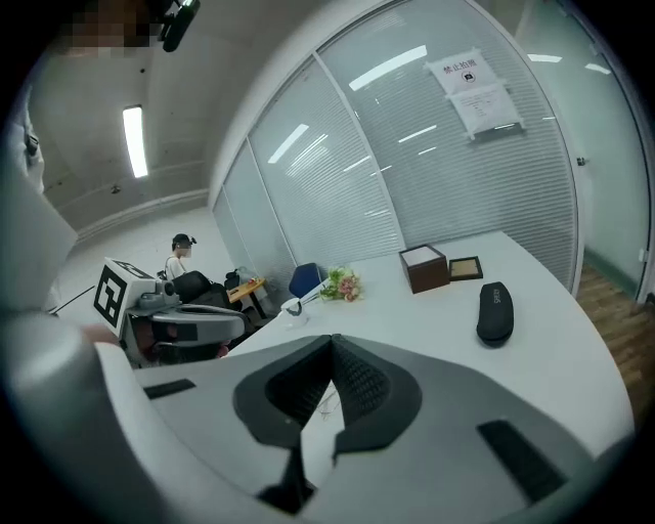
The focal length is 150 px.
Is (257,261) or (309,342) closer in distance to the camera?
(309,342)

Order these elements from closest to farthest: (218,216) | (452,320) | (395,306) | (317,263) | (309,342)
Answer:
(309,342), (452,320), (395,306), (317,263), (218,216)

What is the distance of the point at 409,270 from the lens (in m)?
0.445

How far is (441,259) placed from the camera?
407mm

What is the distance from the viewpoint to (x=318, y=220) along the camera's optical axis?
120.9cm

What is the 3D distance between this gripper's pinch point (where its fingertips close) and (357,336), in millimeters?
326

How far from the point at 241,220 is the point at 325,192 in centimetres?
155.2

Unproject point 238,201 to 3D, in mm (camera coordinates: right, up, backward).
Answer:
(-1247, 798, -1850)

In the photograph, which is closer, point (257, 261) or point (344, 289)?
point (344, 289)

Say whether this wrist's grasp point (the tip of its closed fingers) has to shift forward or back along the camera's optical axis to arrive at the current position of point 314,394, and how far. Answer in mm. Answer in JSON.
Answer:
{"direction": "back", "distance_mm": 27}

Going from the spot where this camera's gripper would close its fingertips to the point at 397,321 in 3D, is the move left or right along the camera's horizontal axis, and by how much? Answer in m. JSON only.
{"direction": "right", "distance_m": 0.183}

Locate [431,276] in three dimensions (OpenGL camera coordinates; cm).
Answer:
(31.0, -5.2, -42.8)

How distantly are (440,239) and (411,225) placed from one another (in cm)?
18.5

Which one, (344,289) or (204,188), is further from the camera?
(204,188)

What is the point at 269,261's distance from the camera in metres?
1.935

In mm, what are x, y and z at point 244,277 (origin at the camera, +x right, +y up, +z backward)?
(-1619, -337, -2660)

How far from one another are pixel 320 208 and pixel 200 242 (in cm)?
274.3

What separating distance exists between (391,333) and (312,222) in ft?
3.530

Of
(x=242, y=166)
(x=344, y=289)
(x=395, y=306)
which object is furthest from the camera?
(x=242, y=166)

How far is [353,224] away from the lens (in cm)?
104.5

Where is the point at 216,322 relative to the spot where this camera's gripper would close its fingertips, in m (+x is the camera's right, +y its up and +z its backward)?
(-0.112, -0.013, -0.027)

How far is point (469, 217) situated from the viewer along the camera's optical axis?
2.090 ft

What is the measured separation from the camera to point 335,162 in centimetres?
94.3

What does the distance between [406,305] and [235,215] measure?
243.7 centimetres

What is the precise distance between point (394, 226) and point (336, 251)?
1.605 ft

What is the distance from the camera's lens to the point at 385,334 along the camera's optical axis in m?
0.352

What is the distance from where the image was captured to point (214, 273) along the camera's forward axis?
102.47 inches
